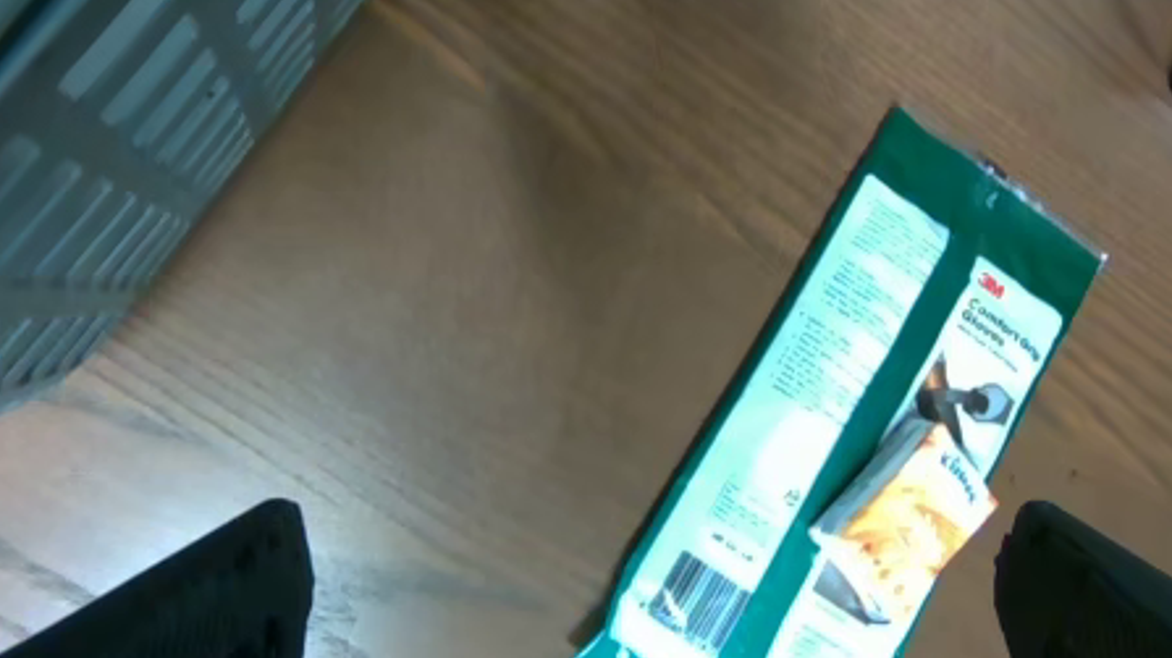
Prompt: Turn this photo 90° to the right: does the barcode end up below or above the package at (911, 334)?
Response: Above

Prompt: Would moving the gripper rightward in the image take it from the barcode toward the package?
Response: Yes

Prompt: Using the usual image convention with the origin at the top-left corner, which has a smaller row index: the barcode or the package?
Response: The package

